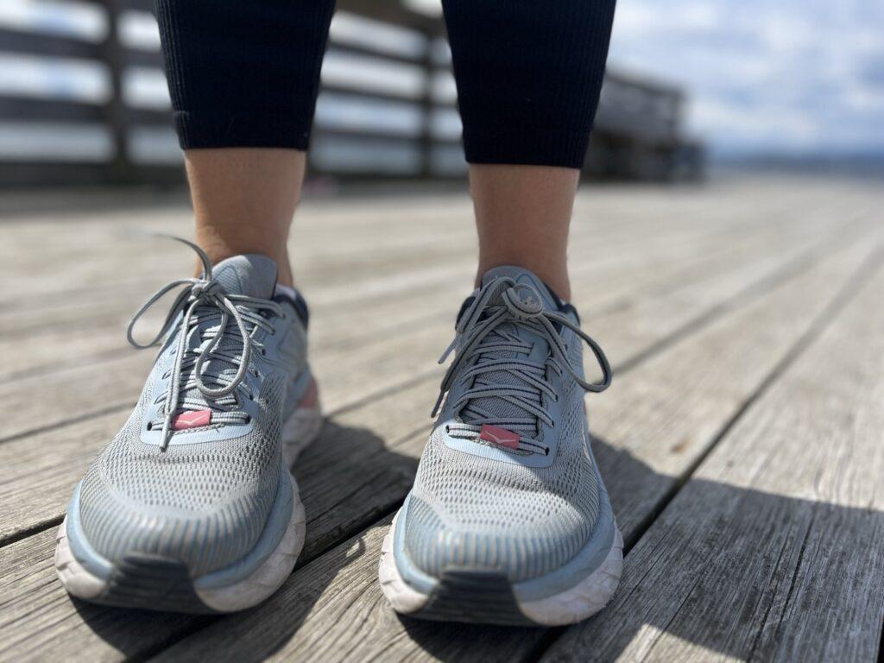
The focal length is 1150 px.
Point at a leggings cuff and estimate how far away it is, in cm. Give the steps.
Pixel: (242, 130)
Opposite edges: (176, 128), (308, 130)
Size in pixels = sqrt((308 - 176)^2 + (130 - 128)^2) = 132 px
True size: about 7.6 cm
Depth = focal length * true size / size in pixels = 1150 * 7.6 / 132 = 66.2 cm
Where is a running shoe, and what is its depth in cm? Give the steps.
Pixel: (204, 454)
Opposite edges: (148, 605), (272, 261)
Size in pixels = sqrt((272 - 148)^2 + (605 - 261)^2) = 366 px
True size: about 18.4 cm
Depth = focal length * true size / size in pixels = 1150 * 18.4 / 366 = 57.8 cm
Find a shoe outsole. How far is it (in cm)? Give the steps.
Pixel: (174, 575)
Opposite edges: (89, 601), (301, 506)
Size in pixels = sqrt((301 - 89)^2 + (601 - 506)^2) = 232 px
True size: about 10.6 cm
Depth = focal length * true size / size in pixels = 1150 * 10.6 / 232 = 52.5 cm
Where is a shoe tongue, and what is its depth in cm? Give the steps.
Pixel: (495, 355)
Opposite edges: (502, 424), (523, 268)
Size in pixels = sqrt((523 - 502)^2 + (424 - 268)^2) = 157 px
True size: about 8.5 cm
Depth = focal length * true size / size in pixels = 1150 * 8.5 / 157 = 62.3 cm
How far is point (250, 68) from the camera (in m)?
0.653
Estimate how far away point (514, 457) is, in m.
0.587
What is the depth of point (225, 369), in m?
0.624
